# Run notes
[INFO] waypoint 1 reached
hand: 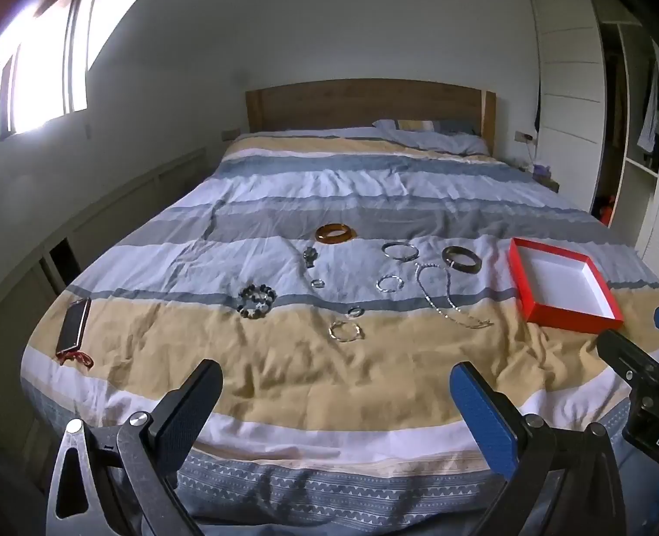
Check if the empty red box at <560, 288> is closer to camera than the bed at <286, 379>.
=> no
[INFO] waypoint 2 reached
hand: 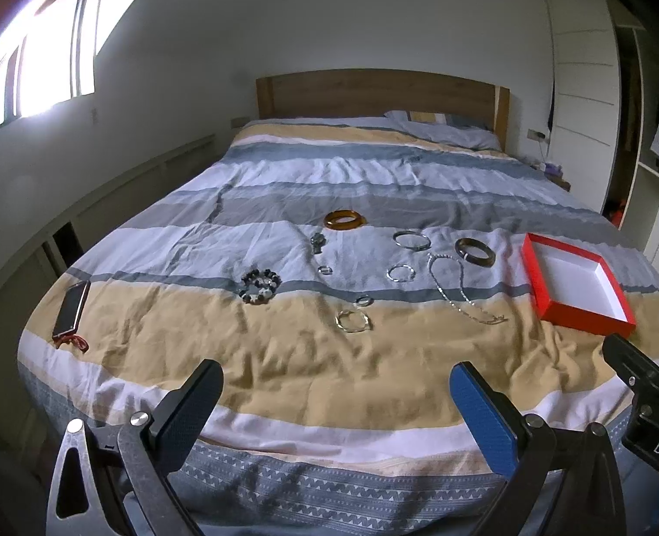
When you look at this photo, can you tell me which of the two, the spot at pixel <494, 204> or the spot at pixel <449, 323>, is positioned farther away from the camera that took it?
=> the spot at pixel <494, 204>
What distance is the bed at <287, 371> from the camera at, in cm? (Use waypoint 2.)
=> about 25.9 cm
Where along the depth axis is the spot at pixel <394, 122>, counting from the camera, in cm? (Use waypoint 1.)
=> about 161.5 cm
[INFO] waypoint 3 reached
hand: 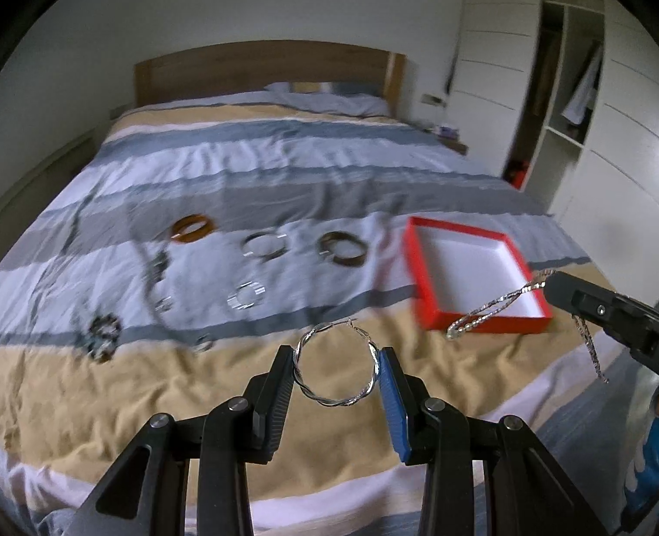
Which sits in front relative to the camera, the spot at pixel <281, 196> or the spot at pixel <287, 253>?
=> the spot at pixel <287, 253>
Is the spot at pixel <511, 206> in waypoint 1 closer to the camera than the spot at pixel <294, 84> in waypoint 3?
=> yes
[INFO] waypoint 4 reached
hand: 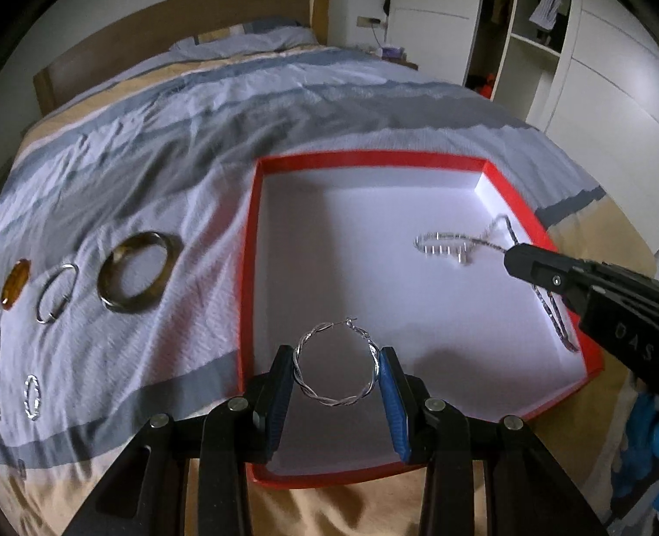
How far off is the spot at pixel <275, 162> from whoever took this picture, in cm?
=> about 19.2 cm
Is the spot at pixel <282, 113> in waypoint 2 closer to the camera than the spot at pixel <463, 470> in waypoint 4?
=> no
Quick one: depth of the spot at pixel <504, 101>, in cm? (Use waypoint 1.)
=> about 146.3 cm
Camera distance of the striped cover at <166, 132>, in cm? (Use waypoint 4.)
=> about 33.3 cm
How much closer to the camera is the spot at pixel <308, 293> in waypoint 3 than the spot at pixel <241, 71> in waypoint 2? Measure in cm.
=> 123.5 cm
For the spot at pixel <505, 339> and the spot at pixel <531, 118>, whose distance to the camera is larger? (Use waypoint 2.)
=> the spot at pixel <531, 118>
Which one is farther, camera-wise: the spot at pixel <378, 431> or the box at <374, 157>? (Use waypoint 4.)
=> the box at <374, 157>
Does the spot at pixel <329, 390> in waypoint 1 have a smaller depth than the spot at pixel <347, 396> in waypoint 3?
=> no
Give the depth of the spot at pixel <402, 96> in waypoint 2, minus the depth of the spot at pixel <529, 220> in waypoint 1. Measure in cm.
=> 94.7 cm
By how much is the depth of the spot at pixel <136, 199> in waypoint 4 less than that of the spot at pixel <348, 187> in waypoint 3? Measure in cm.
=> 35.0 cm
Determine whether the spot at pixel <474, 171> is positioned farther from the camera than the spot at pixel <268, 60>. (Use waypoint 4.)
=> no
